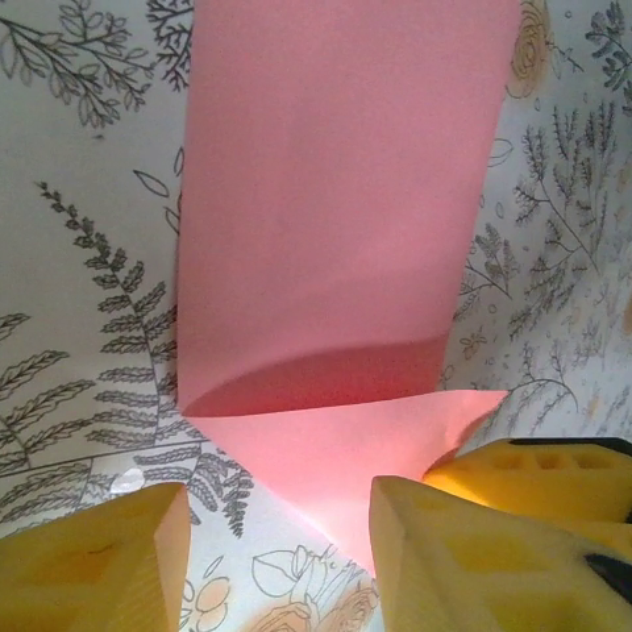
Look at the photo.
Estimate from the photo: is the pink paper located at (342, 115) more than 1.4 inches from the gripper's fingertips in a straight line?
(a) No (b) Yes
(b)
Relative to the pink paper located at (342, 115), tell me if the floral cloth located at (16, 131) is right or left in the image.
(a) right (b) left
(b)
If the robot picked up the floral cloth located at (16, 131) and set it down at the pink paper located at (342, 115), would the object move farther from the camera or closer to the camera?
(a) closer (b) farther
(b)
